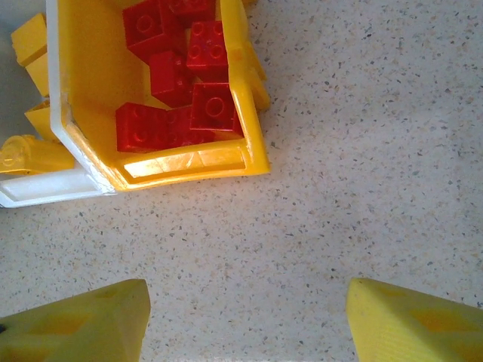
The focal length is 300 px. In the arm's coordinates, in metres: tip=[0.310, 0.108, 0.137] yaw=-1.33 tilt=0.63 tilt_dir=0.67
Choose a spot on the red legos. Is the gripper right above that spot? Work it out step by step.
Red legos: pixel (211, 105)
Spot straight below the gripper: (297, 250)
Error right in the picture ≈ -0.048 m
Error up in the picture ≈ 0.097 m
Picture right, in the arm's axes = (cos(yaw), sin(yaw)) = (cos(-1.33), sin(-1.33)) = (0.238, -0.971)
Picture up, in the arm's axes = (-sin(yaw), cos(yaw)) = (0.971, 0.238)
Move = error right · picture right + error up · picture up = -0.048 · (0.238, -0.971) + 0.097 · (0.971, 0.238) = (0.083, 0.070) m
Target = tip + move = (0.310, 0.108) + (0.083, 0.070) = (0.393, 0.178) m
Length of the move = √(0.083² + 0.070²) = 0.109 m
Lined up (within 0.02 m)? 0.109 ≥ 0.02, so no
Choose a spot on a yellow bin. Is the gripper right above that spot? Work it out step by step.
Yellow bin: pixel (249, 98)
Spot straight below the gripper: (297, 250)
Error right in the picture ≈ -0.014 m
Error up in the picture ≈ 0.087 m
Picture right, in the arm's axes = (cos(yaw), sin(yaw)) = (cos(-1.33), sin(-1.33)) = (0.238, -0.971)
Picture up, in the arm's axes = (-sin(yaw), cos(yaw)) = (0.971, 0.238)
Move = error right · picture right + error up · picture up = -0.014 · (0.238, -0.971) + 0.087 · (0.971, 0.238) = (0.081, 0.034) m
Target = tip + move = (0.310, 0.108) + (0.081, 0.034) = (0.391, 0.142) m
Length of the move = √(0.081² + 0.034²) = 0.088 m
Lined up (within 0.02 m)? 0.088 ≥ 0.02, so no
